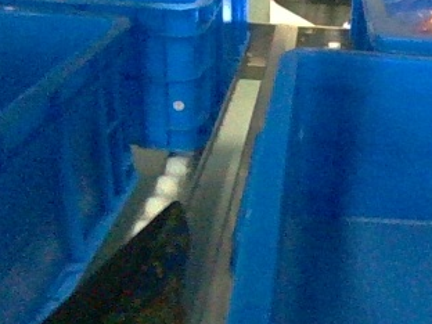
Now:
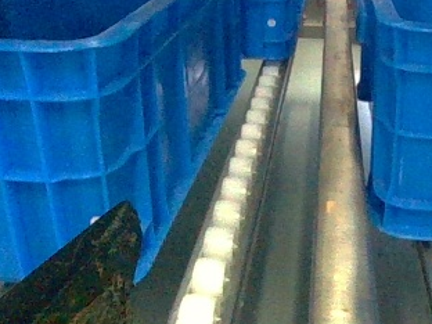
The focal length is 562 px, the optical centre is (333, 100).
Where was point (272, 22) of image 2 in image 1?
[179, 105]
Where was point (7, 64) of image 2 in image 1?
out of view
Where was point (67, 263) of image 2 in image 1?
on the gripper
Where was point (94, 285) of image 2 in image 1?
on the gripper
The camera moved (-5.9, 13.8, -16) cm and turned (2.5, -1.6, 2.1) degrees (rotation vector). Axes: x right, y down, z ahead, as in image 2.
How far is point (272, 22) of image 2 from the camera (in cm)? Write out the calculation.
In image 1: (179, 105)
Lens distortion: small
Without the rotation = (179, 105) rotated by (-2.5, 1.6, -2.1) degrees = (196, 135)
Shift in y = 135 - 22 = 113 px
Pixels from centre = 135 - 100 = 35 px
Depth = (focal length × move down - pixels from centre × move ahead) / shift = (562 × 13.8 - 35 × (-16)) / 113 = (7755.6 - (-560)) / 113 = 8315.6 / 113 = 73.6 cm
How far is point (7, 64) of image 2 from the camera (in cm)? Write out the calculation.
In image 1: out of view, so can't triangulate
Estimated depth ≈ 27.3 cm
